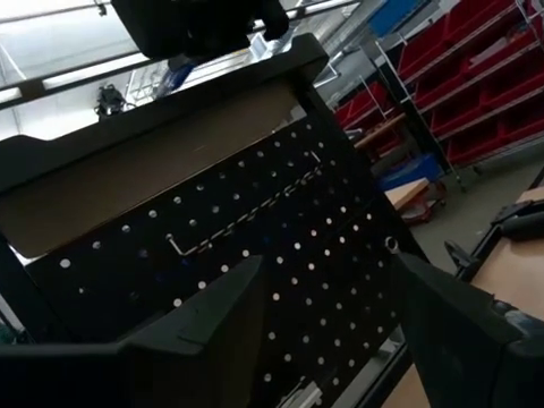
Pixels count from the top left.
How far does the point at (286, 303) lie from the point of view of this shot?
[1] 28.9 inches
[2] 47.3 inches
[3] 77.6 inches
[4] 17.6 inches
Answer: 4
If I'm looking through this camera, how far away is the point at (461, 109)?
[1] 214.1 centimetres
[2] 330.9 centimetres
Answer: 2
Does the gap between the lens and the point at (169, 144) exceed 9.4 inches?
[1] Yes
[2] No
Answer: 1
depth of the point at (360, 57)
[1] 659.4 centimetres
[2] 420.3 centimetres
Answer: 2
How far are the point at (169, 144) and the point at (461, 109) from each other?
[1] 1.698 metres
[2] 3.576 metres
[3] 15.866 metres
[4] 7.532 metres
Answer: 2
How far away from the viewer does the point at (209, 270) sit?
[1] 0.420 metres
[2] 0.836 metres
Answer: 1
